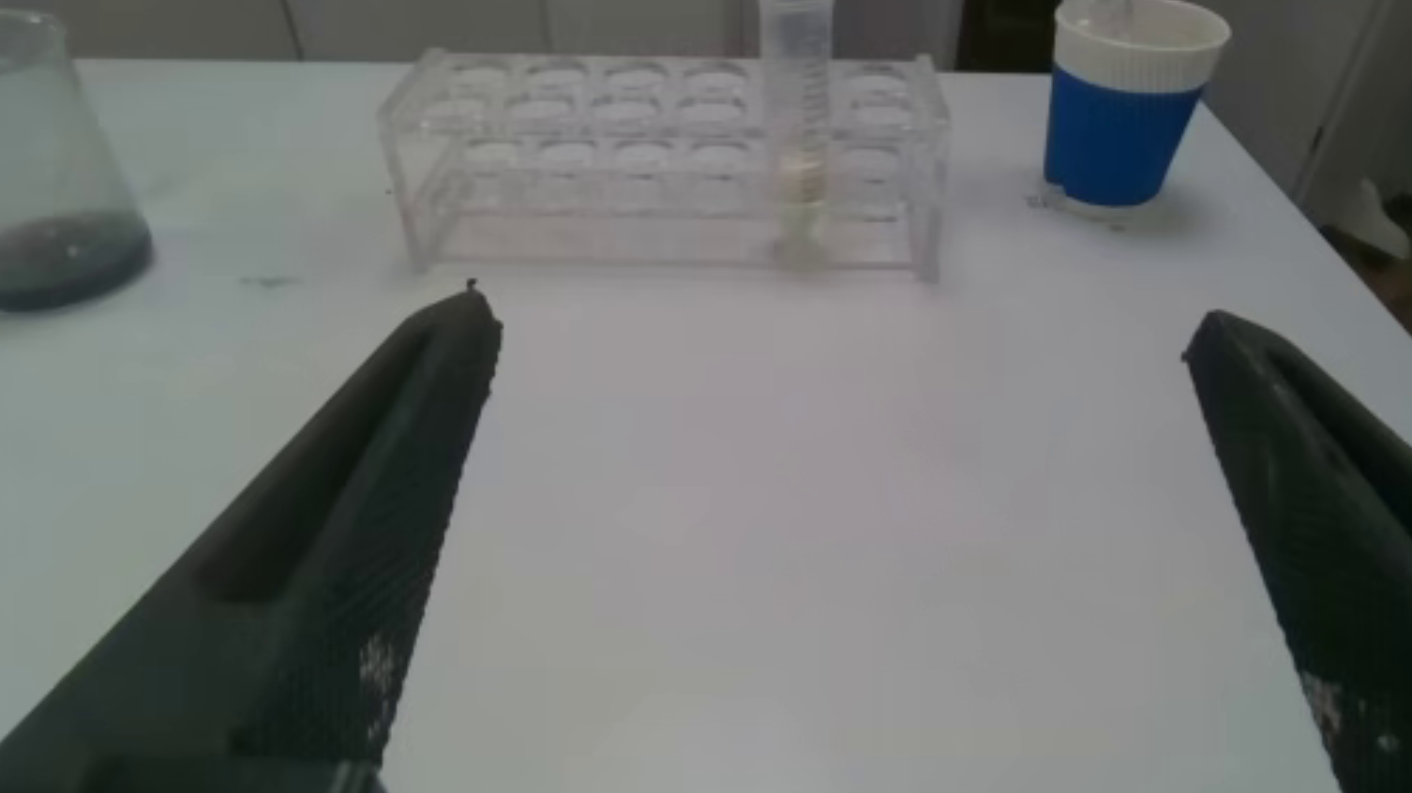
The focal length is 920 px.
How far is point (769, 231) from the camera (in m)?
0.43
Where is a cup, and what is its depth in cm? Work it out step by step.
Position in the image: (1140, 54)
Endpoints: (1052, 99), (1192, 110)
Apparent span = √((1192 − 1052)² + (110 − 99)²) = 140 px
Physical span ≈ 6.3 cm
Depth = focal length × physical span / apparent span = 920 × 6.3 / 140 = 41.4 cm
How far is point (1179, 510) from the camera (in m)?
0.31
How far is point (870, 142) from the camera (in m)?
0.40
